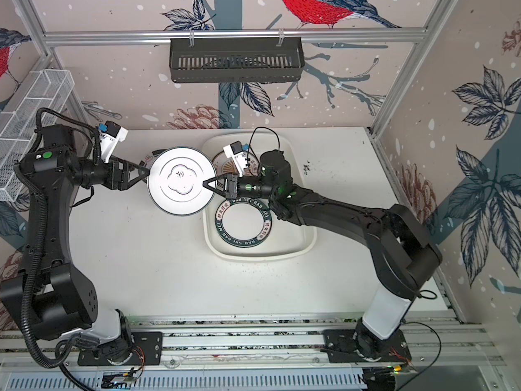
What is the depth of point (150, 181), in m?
0.766
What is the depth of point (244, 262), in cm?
89.1
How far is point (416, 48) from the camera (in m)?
0.973
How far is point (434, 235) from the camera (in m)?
0.946
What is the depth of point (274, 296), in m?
0.836
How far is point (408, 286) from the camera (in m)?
0.466
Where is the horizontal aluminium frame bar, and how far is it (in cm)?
(52, 37), 94.1 cm
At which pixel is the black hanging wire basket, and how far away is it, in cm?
(191, 62), 95.5 cm
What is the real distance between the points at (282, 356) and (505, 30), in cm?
91.9
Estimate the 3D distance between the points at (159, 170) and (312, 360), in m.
0.604
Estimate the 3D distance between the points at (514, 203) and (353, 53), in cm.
61.0
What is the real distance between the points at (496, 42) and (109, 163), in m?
0.927
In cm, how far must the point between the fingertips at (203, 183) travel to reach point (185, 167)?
6.4
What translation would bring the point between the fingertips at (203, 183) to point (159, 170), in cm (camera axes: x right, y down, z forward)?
-11.2, -3.7, -1.9
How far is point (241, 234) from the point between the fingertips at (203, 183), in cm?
23.7
